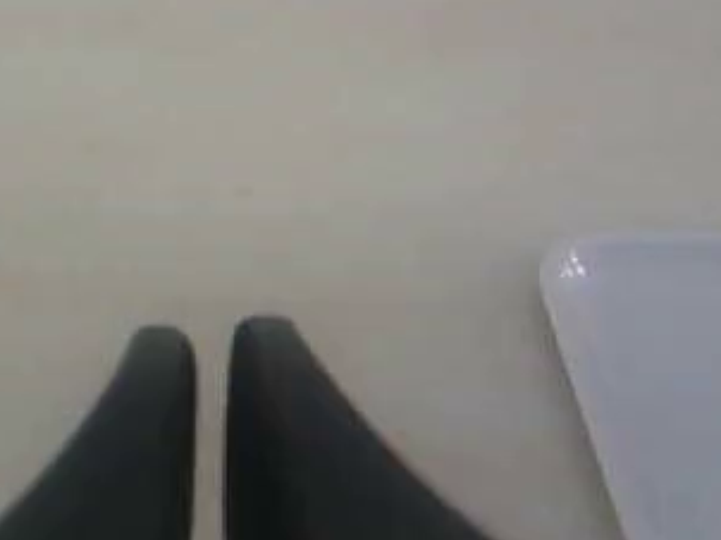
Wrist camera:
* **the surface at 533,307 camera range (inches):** 17.2
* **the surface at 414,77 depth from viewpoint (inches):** 22.5
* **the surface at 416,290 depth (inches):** 17.3
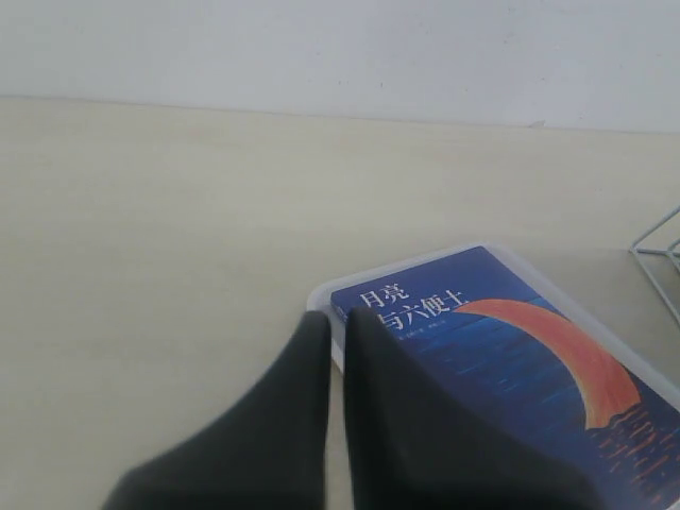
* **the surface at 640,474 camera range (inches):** 11.3
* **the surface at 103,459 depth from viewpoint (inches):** 10.8
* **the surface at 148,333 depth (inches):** 13.7
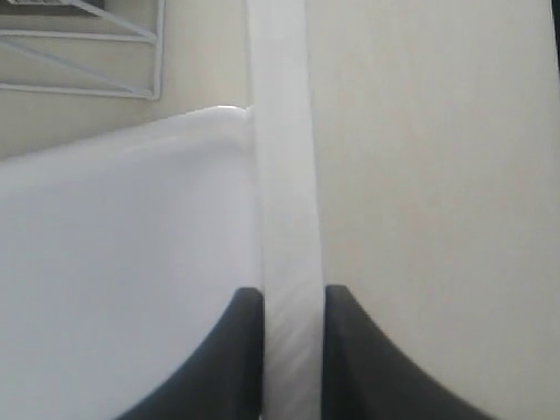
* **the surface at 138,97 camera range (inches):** 12.9
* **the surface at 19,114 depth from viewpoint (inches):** 13.1
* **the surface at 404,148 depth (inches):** 12.7
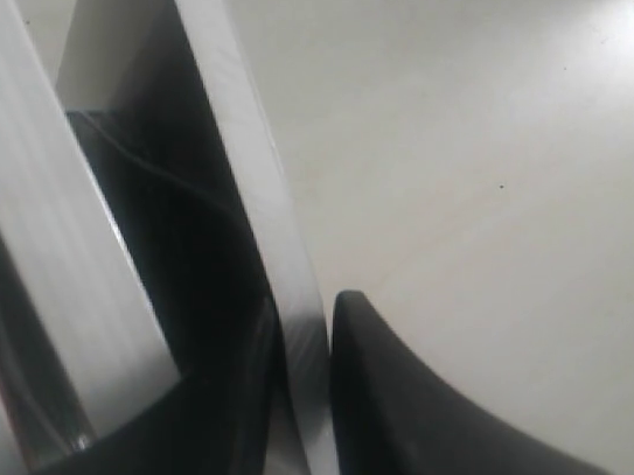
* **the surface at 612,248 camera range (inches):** 17.5
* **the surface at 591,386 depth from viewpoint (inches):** 16.7
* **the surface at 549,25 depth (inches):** 17.3
